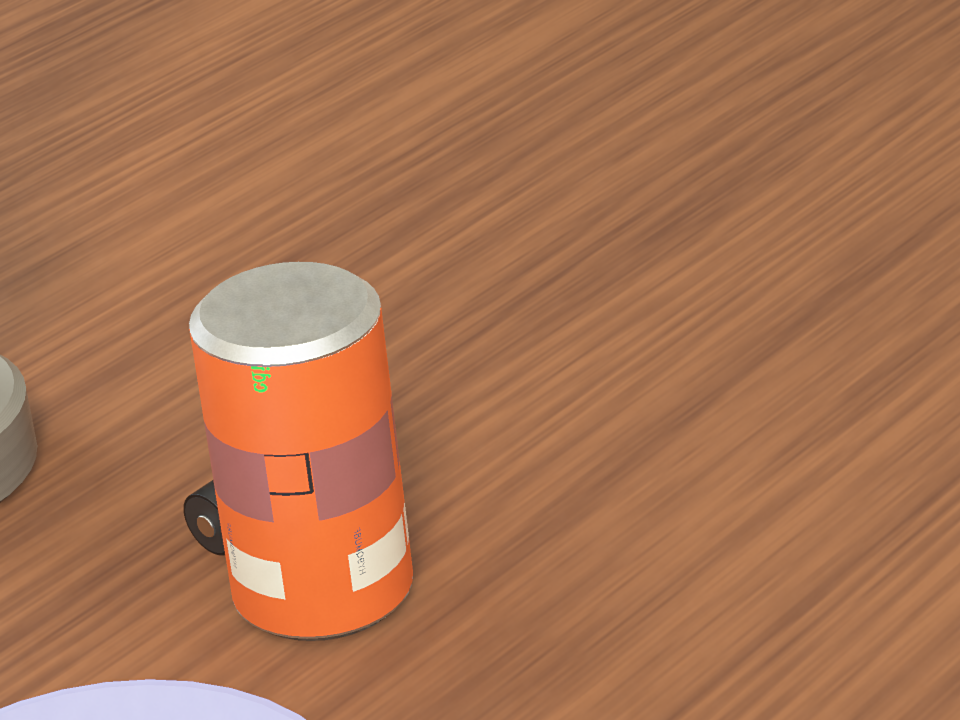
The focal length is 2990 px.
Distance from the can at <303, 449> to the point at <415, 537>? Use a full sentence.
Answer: The actual distance between the point at <415, 537> and the can at <303, 449> is close to 4.3 in.
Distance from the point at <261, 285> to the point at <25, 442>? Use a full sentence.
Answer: The actual distance between the point at <25, 442> and the point at <261, 285> is close to 6.7 in.
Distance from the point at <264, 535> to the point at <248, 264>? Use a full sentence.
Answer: The actual distance between the point at <248, 264> and the point at <264, 535> is close to 11.2 in.
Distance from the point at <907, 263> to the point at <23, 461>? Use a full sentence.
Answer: The actual distance between the point at <23, 461> and the point at <907, 263> is close to 14.8 in.
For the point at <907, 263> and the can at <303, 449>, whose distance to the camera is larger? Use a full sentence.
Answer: Of the point at <907, 263> and the can at <303, 449>, the one with the larger depth is the point at <907, 263>.
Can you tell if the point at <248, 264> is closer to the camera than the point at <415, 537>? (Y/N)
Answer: N
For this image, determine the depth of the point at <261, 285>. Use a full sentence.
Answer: The distance between the camera and the point at <261, 285> comes out to 40.8 in.
